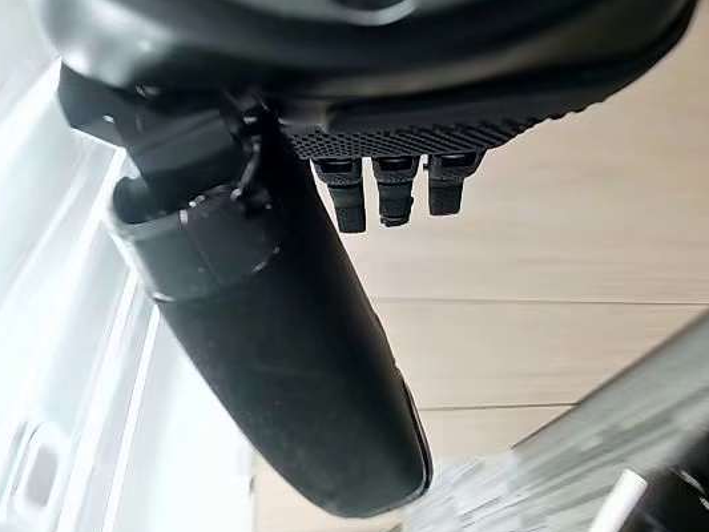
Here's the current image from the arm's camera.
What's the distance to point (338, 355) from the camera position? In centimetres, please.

6.8 centimetres or so.

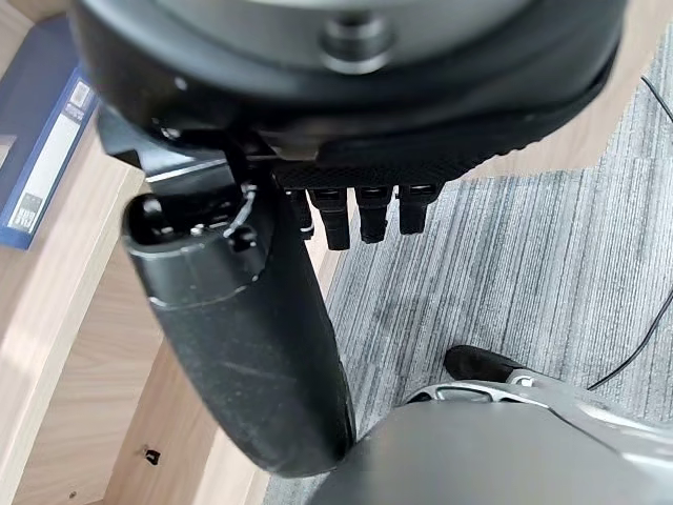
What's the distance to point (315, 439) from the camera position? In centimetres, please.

8.7 centimetres or so.

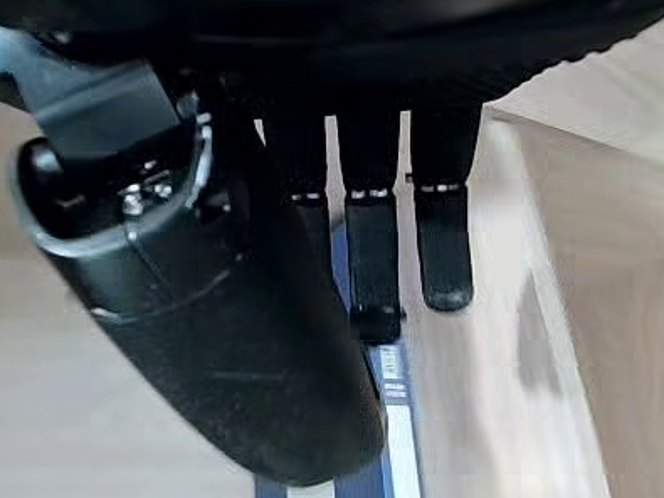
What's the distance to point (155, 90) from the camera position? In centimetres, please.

5.2 centimetres or so.

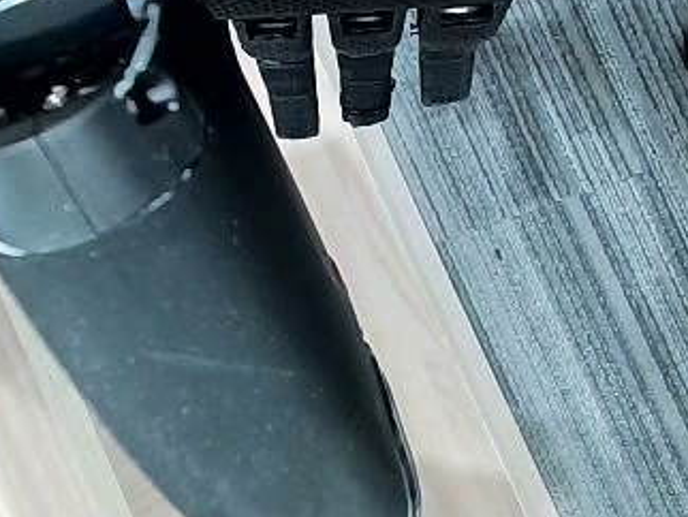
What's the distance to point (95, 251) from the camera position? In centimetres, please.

5.6 centimetres or so.

